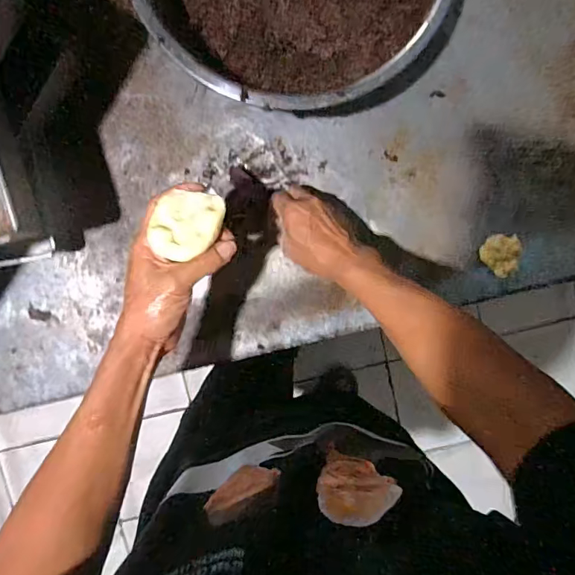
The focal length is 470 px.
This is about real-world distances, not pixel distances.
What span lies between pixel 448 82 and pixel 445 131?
0.063 metres

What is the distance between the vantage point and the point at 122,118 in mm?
579

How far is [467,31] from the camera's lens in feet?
1.953

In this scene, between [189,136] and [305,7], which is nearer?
[305,7]

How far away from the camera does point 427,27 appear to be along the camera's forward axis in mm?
480

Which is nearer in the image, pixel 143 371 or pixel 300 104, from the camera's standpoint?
pixel 143 371

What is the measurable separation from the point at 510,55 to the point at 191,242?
0.503 meters

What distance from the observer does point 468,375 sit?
0.391 meters

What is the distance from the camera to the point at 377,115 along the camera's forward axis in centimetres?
60.1

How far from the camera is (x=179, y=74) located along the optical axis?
57.9 centimetres

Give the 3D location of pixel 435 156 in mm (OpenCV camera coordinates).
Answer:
(196, -175, 618)

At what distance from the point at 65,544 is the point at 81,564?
0.067 feet

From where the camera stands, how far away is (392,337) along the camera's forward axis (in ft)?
1.453

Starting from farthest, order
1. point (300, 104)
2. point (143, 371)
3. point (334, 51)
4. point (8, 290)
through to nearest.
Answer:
point (8, 290)
point (334, 51)
point (300, 104)
point (143, 371)

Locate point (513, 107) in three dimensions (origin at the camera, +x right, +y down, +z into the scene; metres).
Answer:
(0.298, -0.237, 0.613)

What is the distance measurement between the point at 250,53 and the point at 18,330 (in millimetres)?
465

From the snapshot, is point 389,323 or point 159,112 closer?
point 389,323

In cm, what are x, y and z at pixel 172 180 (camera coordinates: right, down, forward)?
(-14.9, -13.9, 60.3)

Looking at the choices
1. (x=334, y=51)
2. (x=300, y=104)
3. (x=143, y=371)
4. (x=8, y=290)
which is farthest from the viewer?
(x=8, y=290)

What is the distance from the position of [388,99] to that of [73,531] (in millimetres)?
574

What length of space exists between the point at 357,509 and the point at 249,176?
1.420ft

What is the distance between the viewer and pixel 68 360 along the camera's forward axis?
630 millimetres

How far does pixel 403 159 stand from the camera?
0.613 metres
